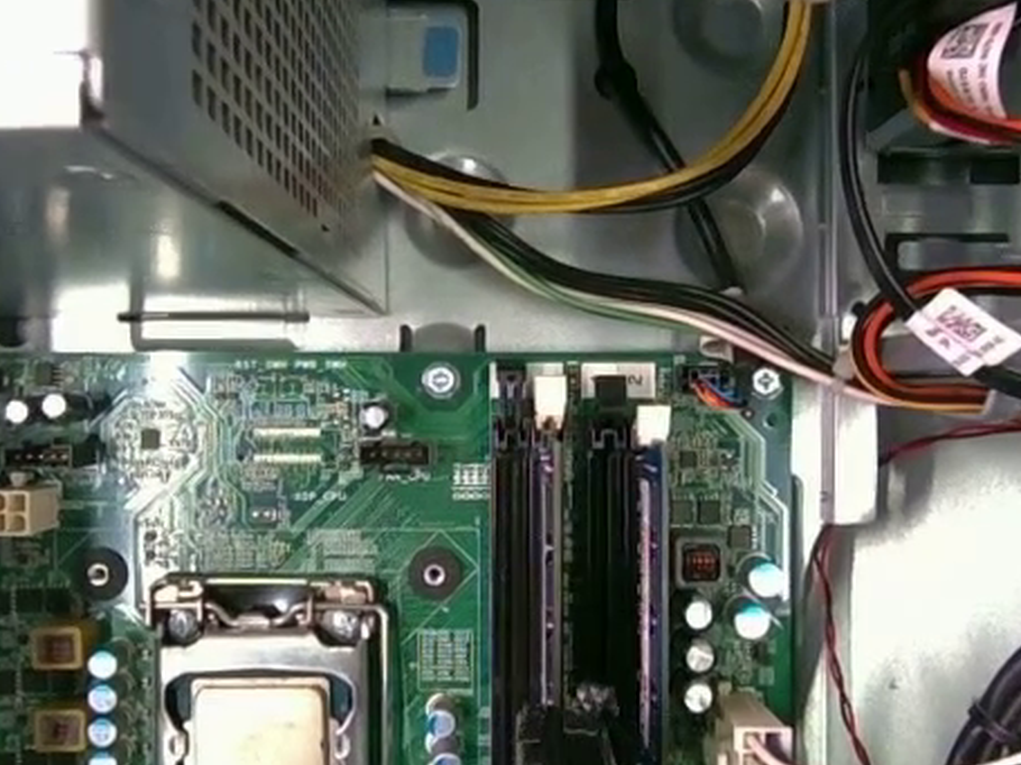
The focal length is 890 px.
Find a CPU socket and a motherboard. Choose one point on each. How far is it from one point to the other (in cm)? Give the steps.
CPU socket: pixel (272, 669), depth ≈ 19.5 cm
Motherboard: pixel (138, 613), depth ≈ 19.7 cm
Difference across the image ≈ 3.3 cm
Depth difference = 19.7 - 19.5 = 0.2 cm
Straight-line distance = √(difference across the image² + depth difference²) = √(3.3² + 0.2²) = 3.3 cm
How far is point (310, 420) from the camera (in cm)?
19.9
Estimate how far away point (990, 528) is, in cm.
21.5
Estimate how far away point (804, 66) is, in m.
0.206
